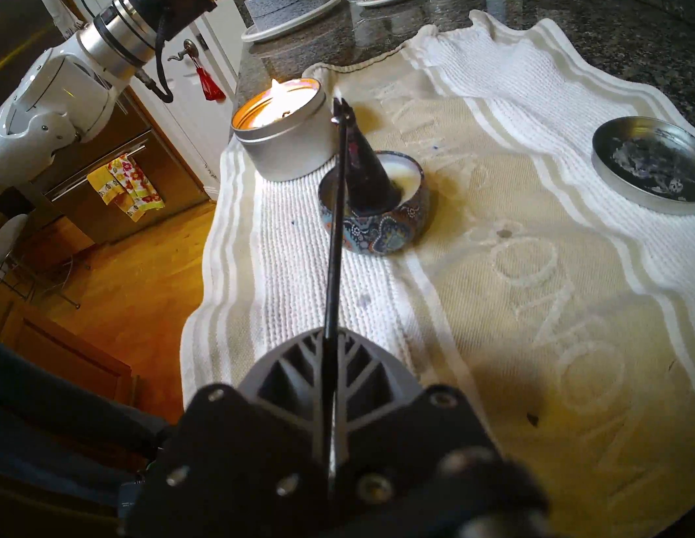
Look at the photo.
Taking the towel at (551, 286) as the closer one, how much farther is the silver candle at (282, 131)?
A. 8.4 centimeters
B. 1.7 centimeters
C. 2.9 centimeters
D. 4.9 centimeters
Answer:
A.
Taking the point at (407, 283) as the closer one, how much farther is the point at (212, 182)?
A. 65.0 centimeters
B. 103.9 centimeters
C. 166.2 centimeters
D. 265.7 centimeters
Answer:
C.
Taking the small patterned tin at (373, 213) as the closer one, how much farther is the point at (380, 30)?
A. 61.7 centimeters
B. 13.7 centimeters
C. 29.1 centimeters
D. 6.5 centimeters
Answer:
C.
